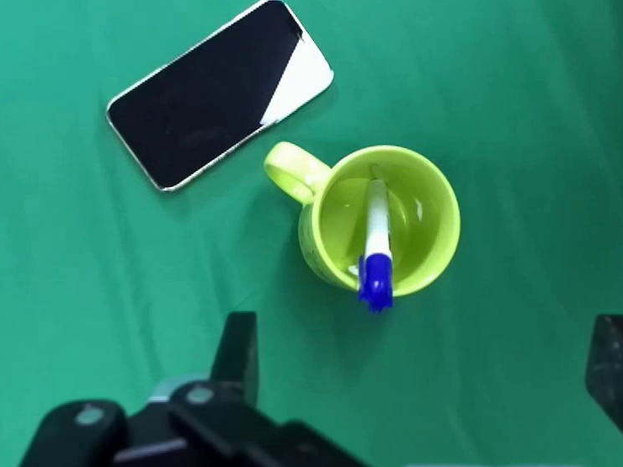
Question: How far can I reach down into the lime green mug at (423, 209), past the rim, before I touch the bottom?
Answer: 0.092 m

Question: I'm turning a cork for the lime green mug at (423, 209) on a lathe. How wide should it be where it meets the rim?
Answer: 0.080 m

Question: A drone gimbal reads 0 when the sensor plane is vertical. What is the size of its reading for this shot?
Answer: 82°

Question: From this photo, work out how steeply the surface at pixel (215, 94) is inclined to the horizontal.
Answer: 0°

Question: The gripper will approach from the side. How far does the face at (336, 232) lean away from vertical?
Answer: 89°

